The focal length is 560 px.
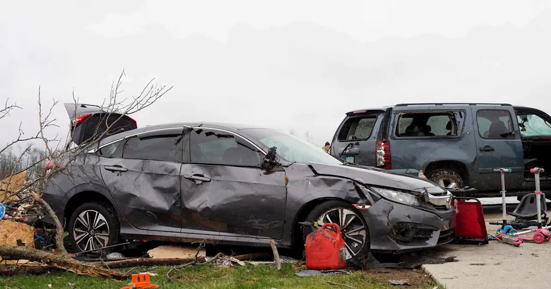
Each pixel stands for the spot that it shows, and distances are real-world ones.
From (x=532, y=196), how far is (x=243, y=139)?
412 cm

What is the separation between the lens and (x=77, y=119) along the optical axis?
26.9ft

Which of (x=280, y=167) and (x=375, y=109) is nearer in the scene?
(x=280, y=167)

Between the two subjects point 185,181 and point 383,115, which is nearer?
point 185,181

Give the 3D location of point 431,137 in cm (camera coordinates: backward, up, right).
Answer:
(-978, 12, 271)

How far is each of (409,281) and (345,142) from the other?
5.10 metres

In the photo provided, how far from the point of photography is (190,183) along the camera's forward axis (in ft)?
21.9

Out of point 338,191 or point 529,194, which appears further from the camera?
point 529,194

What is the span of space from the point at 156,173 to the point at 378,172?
8.72ft

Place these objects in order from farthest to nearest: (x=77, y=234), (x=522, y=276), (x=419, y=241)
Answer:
(x=77, y=234) → (x=419, y=241) → (x=522, y=276)

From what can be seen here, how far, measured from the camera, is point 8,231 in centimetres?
693

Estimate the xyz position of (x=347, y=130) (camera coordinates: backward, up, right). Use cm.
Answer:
(-1049, 25, 133)

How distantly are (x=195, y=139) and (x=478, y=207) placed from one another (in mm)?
3591

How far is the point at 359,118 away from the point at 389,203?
455cm

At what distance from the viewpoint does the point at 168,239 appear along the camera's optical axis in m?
6.71

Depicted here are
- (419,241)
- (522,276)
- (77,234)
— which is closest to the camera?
(522,276)

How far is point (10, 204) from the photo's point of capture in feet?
24.4

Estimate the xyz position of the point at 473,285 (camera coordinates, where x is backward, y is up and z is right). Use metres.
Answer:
(-4.79, -1.20, 1.68)

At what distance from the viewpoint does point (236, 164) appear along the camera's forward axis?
259 inches

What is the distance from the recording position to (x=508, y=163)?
986 cm

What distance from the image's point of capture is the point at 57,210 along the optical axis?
23.7 feet

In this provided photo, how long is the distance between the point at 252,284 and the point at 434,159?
5472 mm

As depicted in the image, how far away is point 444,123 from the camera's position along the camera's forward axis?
10.0 meters
